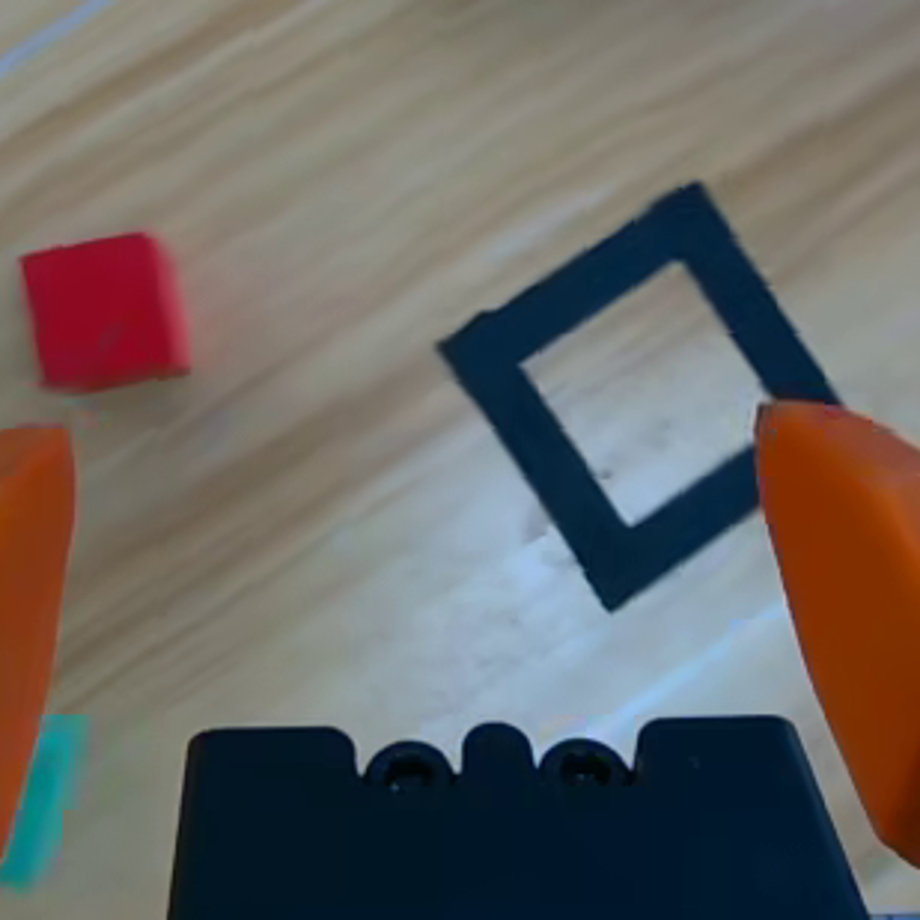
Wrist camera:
So how far away from us is the red cube at pixel (105,308) in this picture?
Answer:
33.6 cm.
Tell me how wide the red cube at pixel (105,308) is.
Answer:
4.2 cm.
